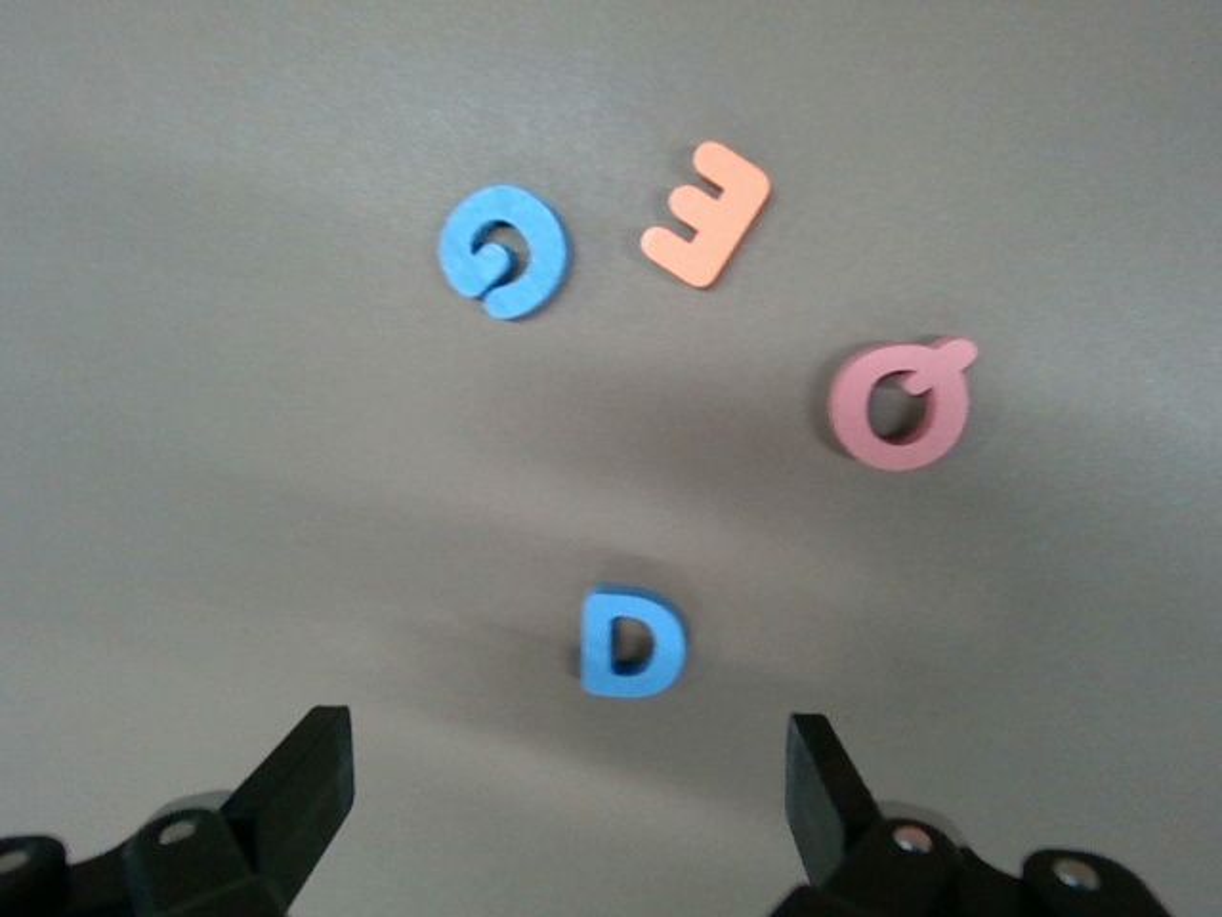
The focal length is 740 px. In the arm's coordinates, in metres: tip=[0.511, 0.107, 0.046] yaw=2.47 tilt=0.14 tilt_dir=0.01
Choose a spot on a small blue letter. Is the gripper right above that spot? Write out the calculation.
Small blue letter: at (604, 677)
Going straight down, the gripper lands at: (597, 659)
Error right in the picture ≈ 0.002 m
Error up in the picture ≈ -0.005 m
Picture right, in the arm's axes = (cos(yaw), sin(yaw)) = (cos(2.47), sin(2.47)) = (-0.783, 0.622)
Picture up, in the arm's axes = (-sin(yaw), cos(yaw)) = (-0.622, -0.783)
Move = error right · picture right + error up · picture up = 0.002 · (-0.783, 0.622) + (-0.005) · (-0.622, -0.783) = (0.002, 0.005) m
Goal = tip + move = (0.511, 0.107) + (0.002, 0.005) = (0.513, 0.112) m
Distance to move = √(0.002² + 0.005²) = 0.005 m
Lined up (within 0.02 m)? 0.005 < 0.02, so yes
